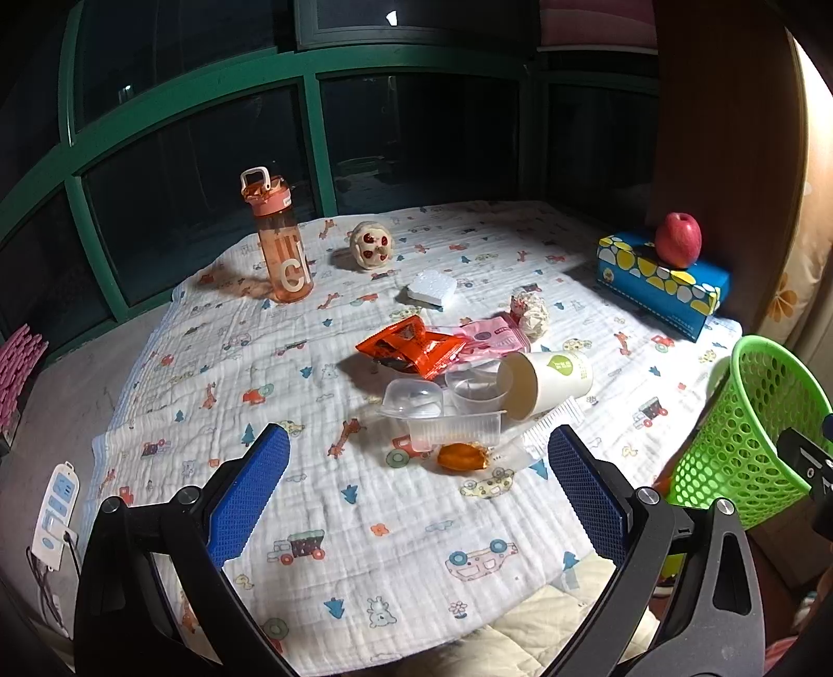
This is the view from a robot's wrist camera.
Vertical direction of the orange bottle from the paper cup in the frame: up
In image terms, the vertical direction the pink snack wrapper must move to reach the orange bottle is up.
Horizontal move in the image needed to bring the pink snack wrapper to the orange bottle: left.
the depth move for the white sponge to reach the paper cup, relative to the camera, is closer
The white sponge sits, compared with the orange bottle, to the right in the photo.
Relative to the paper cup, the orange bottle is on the left in the image.
